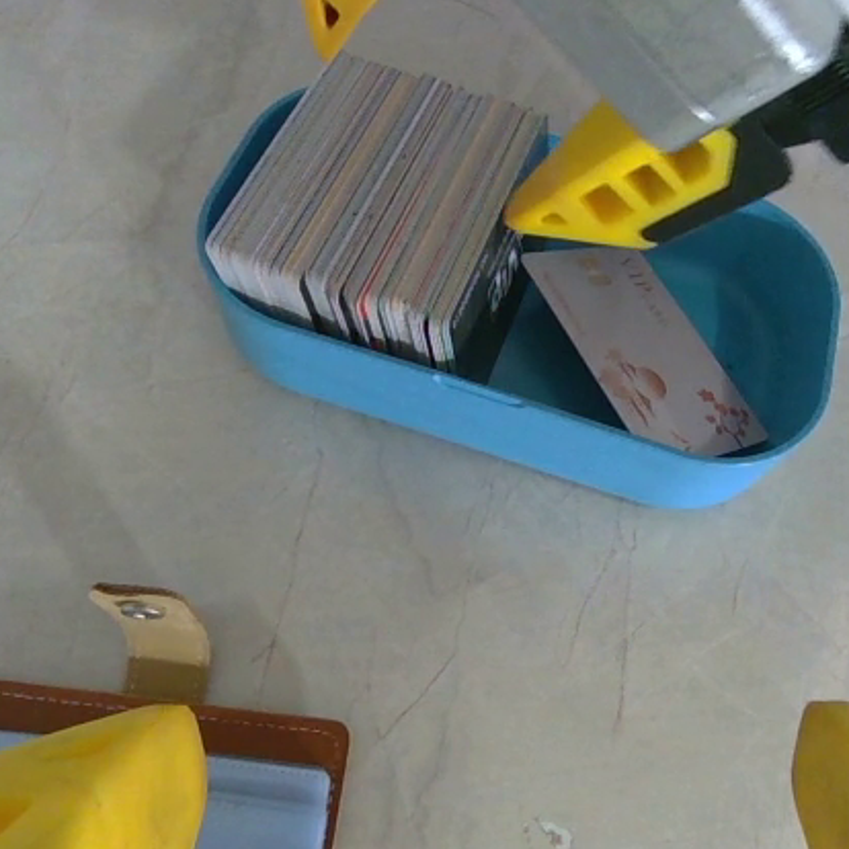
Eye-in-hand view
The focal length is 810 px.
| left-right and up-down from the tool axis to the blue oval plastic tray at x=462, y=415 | left by 0.9 centimetres, then down by 2.0 centimetres |
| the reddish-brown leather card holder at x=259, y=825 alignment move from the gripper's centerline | left by 5.8 centimetres, then down by 9.8 centimetres |
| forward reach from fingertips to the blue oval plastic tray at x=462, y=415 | 14.2 centimetres |
